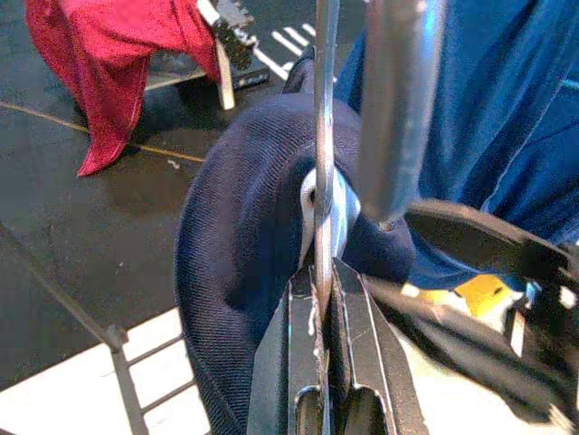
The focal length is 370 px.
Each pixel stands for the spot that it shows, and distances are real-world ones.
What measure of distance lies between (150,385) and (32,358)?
0.884 feet

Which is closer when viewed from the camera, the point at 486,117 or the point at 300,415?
the point at 300,415

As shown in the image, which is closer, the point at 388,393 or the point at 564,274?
the point at 388,393

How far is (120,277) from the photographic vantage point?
90.4 cm

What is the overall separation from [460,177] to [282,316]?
1.560ft

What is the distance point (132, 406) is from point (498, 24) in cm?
91.9

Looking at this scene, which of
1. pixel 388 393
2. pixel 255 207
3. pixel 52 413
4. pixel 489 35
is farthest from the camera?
pixel 52 413

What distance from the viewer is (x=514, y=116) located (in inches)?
17.62

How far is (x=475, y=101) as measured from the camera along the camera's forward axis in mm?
440

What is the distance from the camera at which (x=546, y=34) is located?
38.9cm

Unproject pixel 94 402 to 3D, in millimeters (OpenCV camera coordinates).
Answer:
(-424, 396, 779)

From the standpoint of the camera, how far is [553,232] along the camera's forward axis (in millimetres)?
494

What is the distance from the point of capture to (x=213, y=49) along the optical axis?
40.59 inches

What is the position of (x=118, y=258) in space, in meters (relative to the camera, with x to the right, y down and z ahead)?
(-0.444, 0.104, 0.933)

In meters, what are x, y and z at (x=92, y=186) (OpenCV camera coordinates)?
(-0.590, -0.094, 1.075)

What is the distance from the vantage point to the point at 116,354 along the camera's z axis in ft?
2.731

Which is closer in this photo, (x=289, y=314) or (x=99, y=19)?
(x=289, y=314)

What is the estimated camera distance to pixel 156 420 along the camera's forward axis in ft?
2.553

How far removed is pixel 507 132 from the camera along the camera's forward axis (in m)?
0.462

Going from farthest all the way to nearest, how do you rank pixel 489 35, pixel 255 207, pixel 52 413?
1. pixel 52 413
2. pixel 489 35
3. pixel 255 207

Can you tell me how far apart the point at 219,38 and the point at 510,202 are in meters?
0.855

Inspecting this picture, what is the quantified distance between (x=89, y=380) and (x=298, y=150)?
35.75 inches

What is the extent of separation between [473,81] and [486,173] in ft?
0.434
